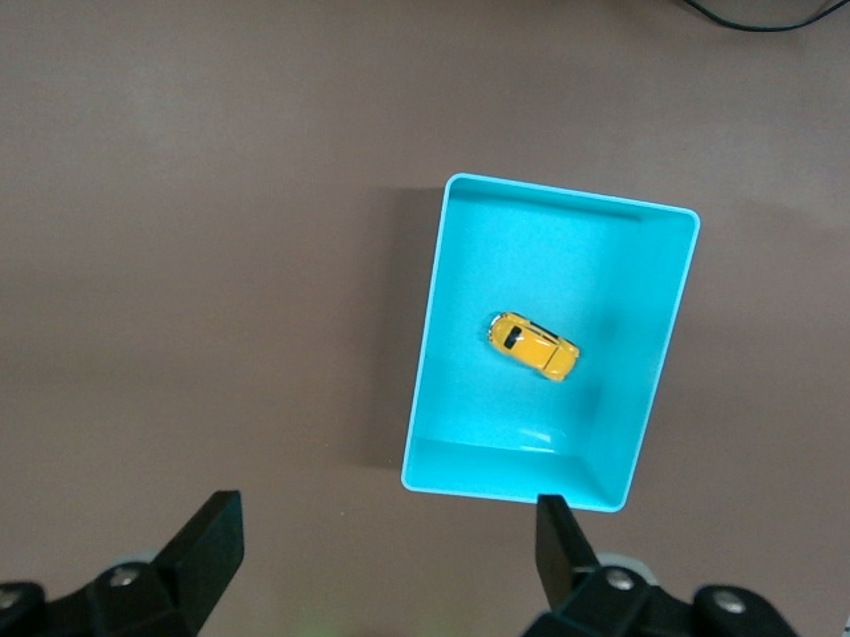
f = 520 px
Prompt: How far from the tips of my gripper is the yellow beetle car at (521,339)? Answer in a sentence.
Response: Distance from the claw tips to the yellow beetle car at (521,339) is estimated at 40.8 cm.

